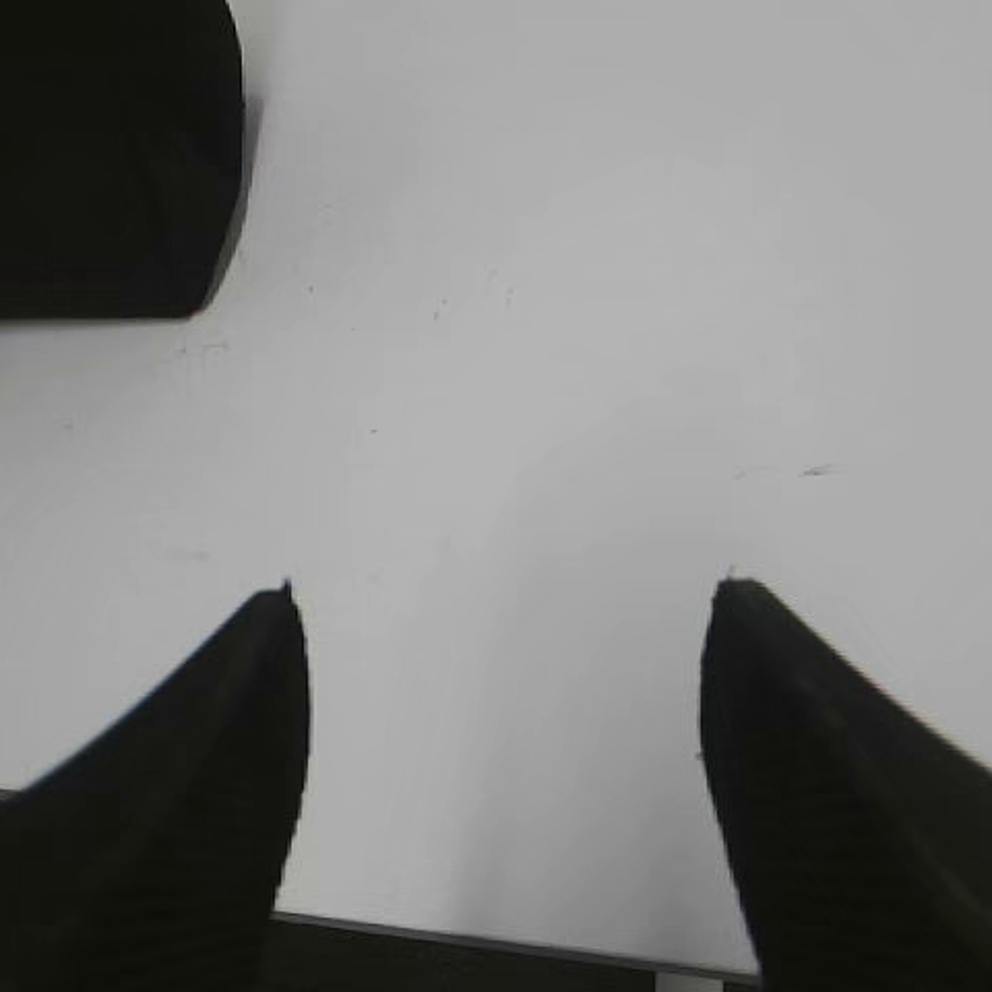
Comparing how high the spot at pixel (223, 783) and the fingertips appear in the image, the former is lower.
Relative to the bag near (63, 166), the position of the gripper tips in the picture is lower.
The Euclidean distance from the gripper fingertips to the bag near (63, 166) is 33 centimeters.
